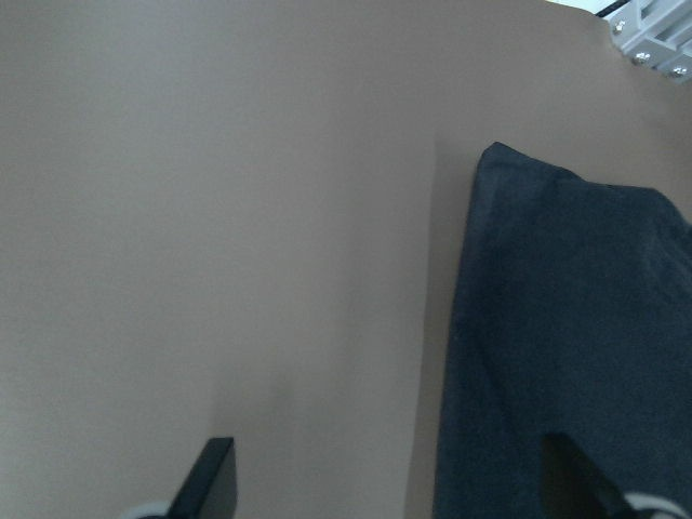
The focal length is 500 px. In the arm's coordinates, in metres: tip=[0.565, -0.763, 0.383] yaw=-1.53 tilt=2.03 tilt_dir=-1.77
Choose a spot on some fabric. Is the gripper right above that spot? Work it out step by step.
Fabric: pixel (570, 334)
Spot straight below the gripper: (387, 440)
Offset right in the picture ~ 0.135 m
Offset up in the picture ~ -0.029 m, ignoring height (the point only appears above the landing spot because of the viewpoint)
Picture right, in the arm's axes = (cos(yaw), sin(yaw)) = (cos(-1.53), sin(-1.53)) = (0.041, -0.999)
Picture up, in the arm's axes = (-sin(yaw), cos(yaw)) = (0.999, 0.041)
Move = offset right * picture right + offset up * picture up = 0.135 * (0.041, -0.999) + (-0.029) * (0.999, 0.041) = (-0.023, -0.136) m
Goal = tip + move = (0.565, -0.763) + (-0.023, -0.136) = (0.542, -0.899) m
Length of the move = sqrt((-0.023)**2 + (-0.136)**2) = 0.138 m
Lined up (within 0.02 m)? 0.138 >= 0.02, so no
